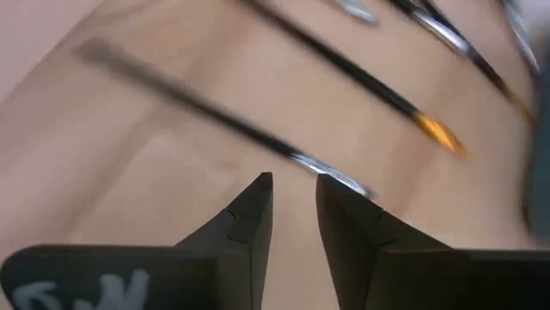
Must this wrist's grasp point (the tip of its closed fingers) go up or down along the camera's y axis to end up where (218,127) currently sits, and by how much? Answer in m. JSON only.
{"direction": "up", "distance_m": 0.033}

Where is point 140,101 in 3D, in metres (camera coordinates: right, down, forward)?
(-0.060, -0.025, 0.126)

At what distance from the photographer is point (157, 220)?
123 mm

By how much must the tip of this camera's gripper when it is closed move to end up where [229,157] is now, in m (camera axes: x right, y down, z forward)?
(-0.032, -0.018, 0.026)

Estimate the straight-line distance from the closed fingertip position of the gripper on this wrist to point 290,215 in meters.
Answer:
0.034

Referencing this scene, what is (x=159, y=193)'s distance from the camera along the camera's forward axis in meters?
0.124

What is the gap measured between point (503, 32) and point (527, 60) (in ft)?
0.097

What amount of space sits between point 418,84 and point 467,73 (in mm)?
45

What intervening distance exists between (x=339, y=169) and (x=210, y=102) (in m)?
0.076

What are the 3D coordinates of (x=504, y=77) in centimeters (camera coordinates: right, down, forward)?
(16.7, -5.6, 19.7)

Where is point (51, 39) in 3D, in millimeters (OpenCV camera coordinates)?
(-94, -50, 118)

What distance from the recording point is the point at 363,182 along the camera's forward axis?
155 millimetres

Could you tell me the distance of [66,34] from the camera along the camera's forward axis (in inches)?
4.70

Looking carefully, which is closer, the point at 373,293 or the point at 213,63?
the point at 373,293

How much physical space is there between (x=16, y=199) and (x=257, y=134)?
0.102m

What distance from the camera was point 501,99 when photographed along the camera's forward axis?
0.195 meters

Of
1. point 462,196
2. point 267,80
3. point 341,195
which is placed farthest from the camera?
point 462,196

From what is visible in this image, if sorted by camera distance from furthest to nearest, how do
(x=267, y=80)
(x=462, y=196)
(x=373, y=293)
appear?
1. (x=462, y=196)
2. (x=267, y=80)
3. (x=373, y=293)

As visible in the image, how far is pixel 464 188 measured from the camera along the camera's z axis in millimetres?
177

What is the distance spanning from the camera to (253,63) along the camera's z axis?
143 mm

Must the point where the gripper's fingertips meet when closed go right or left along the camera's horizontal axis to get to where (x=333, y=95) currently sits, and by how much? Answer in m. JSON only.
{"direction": "right", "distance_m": 0.024}

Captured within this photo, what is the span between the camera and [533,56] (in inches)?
8.17

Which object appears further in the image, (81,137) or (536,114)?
(536,114)

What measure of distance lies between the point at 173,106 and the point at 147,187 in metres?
0.039

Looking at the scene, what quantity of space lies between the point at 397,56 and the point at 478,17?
0.268 ft

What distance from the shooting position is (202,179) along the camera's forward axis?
0.428 feet

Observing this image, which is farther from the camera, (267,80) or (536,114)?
(536,114)
